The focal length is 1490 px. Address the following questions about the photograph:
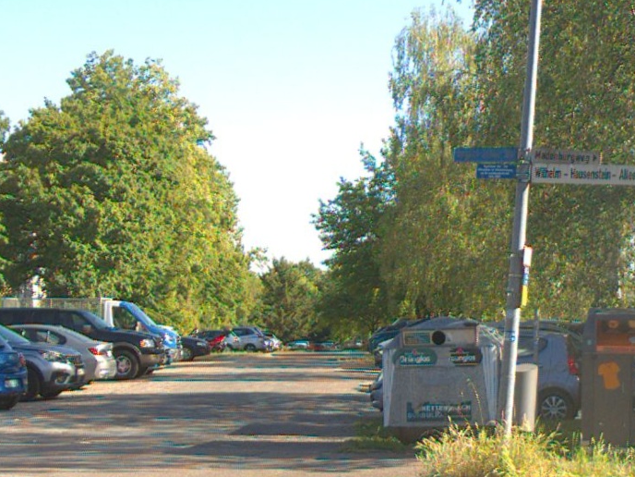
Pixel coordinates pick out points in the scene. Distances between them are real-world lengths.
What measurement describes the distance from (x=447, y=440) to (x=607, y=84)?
10.7 metres

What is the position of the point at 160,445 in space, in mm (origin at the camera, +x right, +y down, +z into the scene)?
(-2136, 2688, 20392)

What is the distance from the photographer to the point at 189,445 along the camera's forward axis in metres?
20.4

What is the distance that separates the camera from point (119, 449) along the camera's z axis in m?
19.9

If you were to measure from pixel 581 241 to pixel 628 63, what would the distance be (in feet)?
14.8

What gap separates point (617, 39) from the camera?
81.5 ft

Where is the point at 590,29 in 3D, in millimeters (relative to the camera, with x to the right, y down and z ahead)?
(4464, -3253, 24336)

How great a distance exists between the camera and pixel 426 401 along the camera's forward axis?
1901 cm

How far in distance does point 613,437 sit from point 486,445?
3.26 metres

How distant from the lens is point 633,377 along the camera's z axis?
711 inches

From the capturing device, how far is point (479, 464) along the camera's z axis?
50.7ft

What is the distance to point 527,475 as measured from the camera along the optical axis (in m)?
15.1

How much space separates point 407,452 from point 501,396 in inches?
55.0

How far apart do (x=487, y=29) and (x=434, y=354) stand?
36.4ft

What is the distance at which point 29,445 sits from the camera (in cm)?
2069

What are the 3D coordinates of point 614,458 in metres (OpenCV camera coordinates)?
(3.63, 2.56, 17.96)

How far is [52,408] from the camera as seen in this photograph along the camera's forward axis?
88.6 ft
